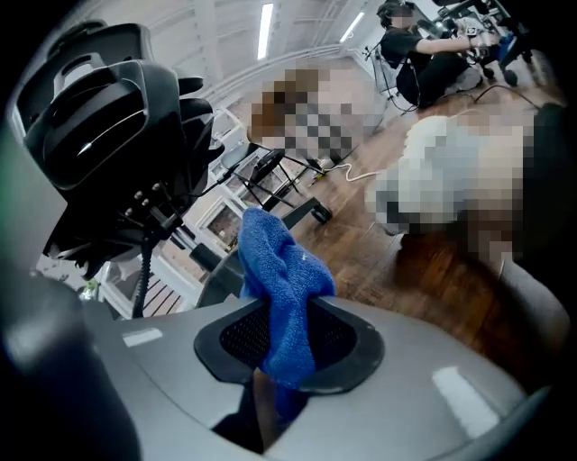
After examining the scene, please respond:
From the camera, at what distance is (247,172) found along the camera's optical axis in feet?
8.665

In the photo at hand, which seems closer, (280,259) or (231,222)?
(280,259)

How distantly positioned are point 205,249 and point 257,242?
0.280 metres

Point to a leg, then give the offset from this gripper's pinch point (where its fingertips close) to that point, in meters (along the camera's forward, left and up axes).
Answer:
(215,275), offset (0.179, 0.166, -0.059)

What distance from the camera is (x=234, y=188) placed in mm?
2604

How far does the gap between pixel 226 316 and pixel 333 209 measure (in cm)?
47.5

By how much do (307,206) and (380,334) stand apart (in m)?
0.379

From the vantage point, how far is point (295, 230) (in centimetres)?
63.0

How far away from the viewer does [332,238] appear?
1.163 ft

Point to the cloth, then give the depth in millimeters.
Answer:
(279, 279), 96 millimeters

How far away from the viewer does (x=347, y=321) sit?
0.060 m

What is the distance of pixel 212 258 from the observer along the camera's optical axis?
0.311 meters

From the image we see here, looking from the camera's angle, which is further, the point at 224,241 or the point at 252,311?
the point at 224,241

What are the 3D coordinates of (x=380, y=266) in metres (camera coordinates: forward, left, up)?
(0.190, -0.145, -0.061)

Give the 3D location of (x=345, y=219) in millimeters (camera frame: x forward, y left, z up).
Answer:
(370, -158, 24)

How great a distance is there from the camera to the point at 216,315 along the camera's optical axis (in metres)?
0.061

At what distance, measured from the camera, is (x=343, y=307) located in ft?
0.244

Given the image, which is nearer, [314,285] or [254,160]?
[314,285]

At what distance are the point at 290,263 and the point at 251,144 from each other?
4.860ft
